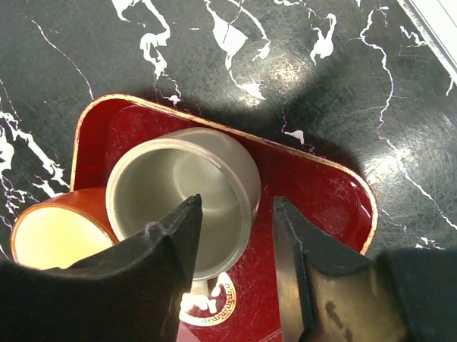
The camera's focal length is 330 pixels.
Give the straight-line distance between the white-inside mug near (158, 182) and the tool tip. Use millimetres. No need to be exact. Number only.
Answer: 48
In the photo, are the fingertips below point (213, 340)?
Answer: no
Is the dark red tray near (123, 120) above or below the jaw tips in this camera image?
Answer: above
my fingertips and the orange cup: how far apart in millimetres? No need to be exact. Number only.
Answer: 83
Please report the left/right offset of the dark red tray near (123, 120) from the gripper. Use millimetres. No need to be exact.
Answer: left: 67
